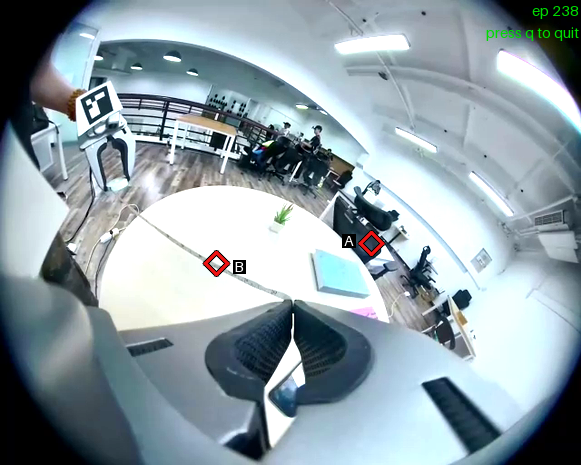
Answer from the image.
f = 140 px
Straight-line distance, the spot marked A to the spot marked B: 76.7 centimetres.
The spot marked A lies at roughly 73.1 centimetres from the camera.
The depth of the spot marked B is 32.4 centimetres.
